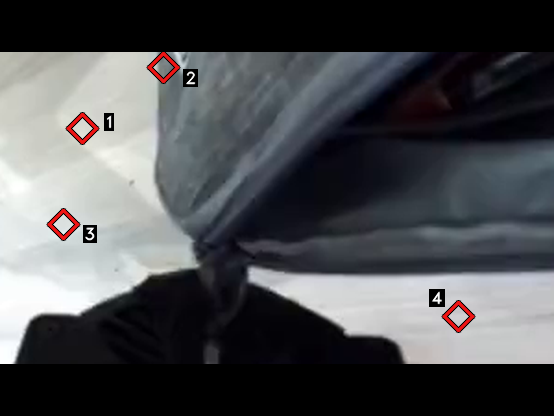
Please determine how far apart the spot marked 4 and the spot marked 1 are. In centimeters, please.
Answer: 20.5
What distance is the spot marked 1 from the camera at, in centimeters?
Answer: 29.3
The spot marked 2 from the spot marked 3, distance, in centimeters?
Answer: 18.9
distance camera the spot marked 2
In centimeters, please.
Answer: 20.4
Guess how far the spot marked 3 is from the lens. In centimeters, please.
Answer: 36.6
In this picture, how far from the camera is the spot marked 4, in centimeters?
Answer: 34.7
